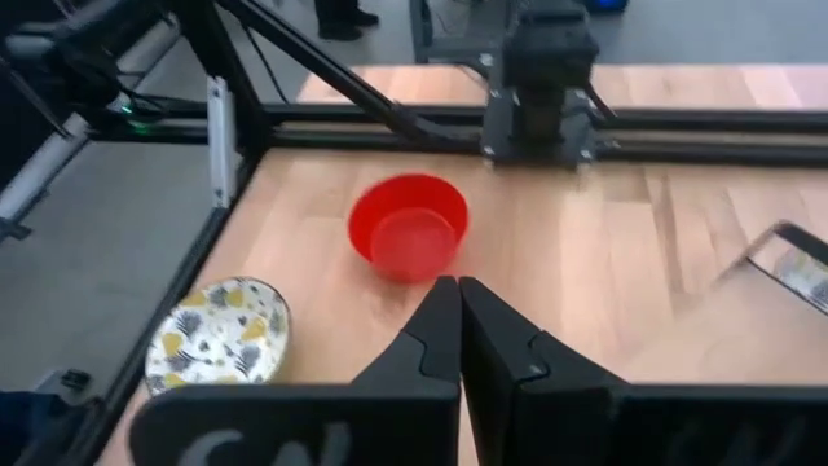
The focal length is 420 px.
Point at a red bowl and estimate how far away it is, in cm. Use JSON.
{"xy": [409, 214], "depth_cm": 47.5}
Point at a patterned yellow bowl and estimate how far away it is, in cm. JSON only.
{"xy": [220, 342], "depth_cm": 39.3}
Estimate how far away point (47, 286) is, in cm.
161.5
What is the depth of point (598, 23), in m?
2.248
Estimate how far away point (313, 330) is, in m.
0.406
